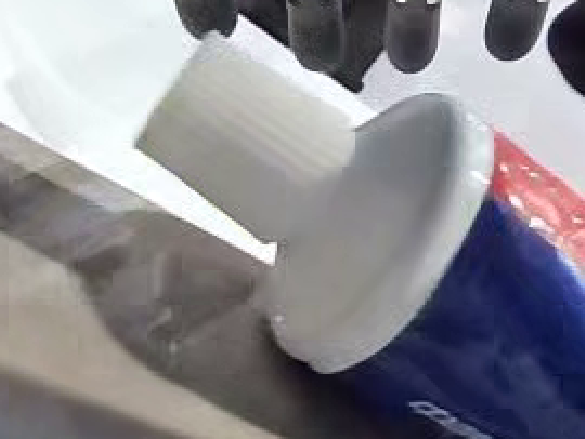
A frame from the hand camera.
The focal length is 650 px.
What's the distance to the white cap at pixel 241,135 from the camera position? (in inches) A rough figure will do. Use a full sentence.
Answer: Looking through the camera, the white cap at pixel 241,135 is about 5 in away.
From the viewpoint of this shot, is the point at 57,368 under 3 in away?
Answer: No
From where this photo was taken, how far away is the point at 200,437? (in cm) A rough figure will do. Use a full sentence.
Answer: The range from the camera to the point at 200,437 is 12 cm.
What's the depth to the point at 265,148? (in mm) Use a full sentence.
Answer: The z-distance from the camera to the point at 265,148 is 115 mm.
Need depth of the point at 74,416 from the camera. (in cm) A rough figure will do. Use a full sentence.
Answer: Looking through the camera, the point at 74,416 is about 11 cm away.
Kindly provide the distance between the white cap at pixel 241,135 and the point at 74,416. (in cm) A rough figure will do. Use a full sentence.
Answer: The 3D distance between the white cap at pixel 241,135 and the point at 74,416 comes to 5 cm.
